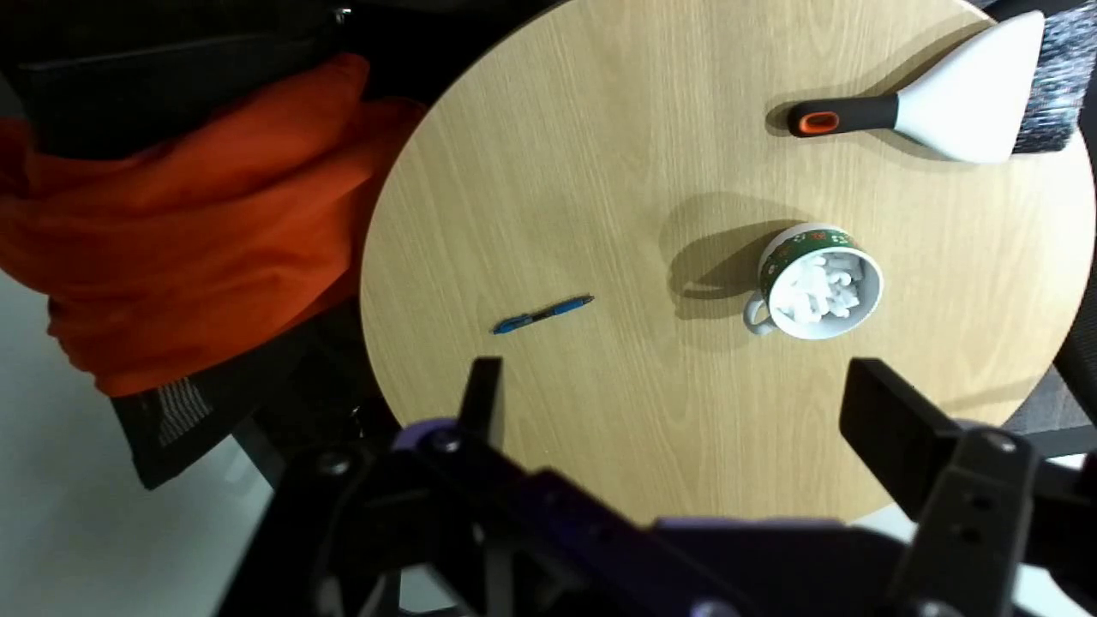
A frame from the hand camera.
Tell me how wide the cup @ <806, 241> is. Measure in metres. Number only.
0.133

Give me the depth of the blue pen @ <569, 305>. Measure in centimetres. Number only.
80.0

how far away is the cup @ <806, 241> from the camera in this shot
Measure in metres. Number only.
0.684

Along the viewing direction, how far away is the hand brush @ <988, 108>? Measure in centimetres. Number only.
61.6

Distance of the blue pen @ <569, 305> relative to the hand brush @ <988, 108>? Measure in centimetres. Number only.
48.5

